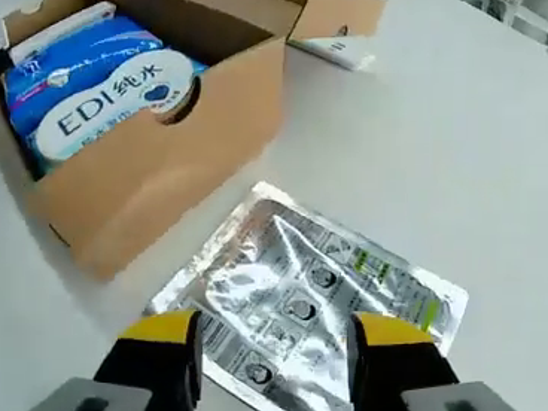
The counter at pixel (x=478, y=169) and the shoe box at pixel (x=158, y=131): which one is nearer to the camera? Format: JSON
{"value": "shoe box"}
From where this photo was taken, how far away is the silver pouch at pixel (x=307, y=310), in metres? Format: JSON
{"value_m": 0.161}
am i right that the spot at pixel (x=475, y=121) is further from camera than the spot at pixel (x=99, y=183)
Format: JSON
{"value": true}
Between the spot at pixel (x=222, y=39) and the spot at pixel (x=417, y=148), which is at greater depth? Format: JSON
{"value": "spot at pixel (x=417, y=148)"}
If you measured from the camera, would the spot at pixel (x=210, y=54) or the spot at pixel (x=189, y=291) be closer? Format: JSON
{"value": "spot at pixel (x=189, y=291)"}
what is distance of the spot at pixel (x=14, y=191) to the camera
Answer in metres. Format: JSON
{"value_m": 0.182}
